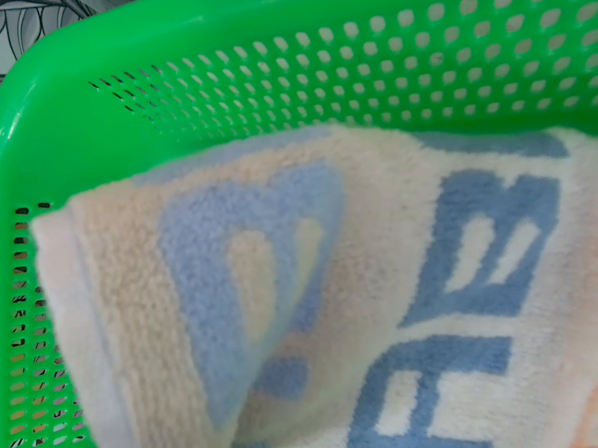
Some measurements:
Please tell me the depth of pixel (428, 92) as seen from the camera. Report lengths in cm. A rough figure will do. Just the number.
16

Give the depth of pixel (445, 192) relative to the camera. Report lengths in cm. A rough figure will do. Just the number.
9

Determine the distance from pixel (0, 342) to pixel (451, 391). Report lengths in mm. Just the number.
193

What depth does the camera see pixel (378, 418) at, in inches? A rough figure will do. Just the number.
4

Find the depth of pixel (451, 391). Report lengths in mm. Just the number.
107

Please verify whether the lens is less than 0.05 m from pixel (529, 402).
no

